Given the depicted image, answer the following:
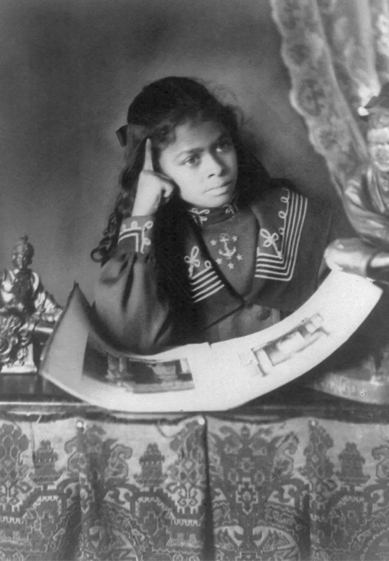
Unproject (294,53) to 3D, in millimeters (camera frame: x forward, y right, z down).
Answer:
(2443, 440, -1000)

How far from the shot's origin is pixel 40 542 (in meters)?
2.40

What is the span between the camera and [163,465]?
237cm

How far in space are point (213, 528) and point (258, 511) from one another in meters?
0.21

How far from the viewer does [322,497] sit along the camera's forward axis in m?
2.29

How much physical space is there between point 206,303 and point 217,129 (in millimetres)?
777

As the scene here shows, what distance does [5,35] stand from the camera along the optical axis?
2566 mm

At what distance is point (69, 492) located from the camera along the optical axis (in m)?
2.40

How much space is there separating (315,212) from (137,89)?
3.21ft

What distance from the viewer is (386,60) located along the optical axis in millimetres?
2412

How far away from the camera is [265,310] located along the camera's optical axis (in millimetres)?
2451

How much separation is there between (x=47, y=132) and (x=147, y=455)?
1519 mm

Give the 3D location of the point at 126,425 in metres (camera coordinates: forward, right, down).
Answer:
(2.39, -0.29, 0.62)

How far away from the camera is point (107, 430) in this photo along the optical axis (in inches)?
94.0

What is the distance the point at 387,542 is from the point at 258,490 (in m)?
0.56

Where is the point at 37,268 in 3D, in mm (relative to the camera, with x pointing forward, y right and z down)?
(2564, -728, -57)

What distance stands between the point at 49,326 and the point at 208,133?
112cm

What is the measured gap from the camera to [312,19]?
2.44m
